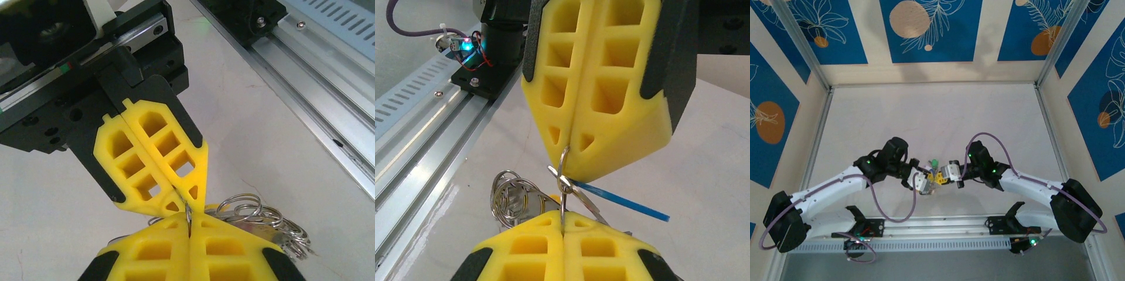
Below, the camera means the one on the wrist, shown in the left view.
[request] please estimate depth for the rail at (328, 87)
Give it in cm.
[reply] 24 cm
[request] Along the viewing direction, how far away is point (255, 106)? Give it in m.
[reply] 0.27 m
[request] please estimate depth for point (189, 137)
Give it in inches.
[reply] 4 in
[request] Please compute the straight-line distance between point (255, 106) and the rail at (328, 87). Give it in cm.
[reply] 8 cm
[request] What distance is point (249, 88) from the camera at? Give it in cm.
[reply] 29 cm
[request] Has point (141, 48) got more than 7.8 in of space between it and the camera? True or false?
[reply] false
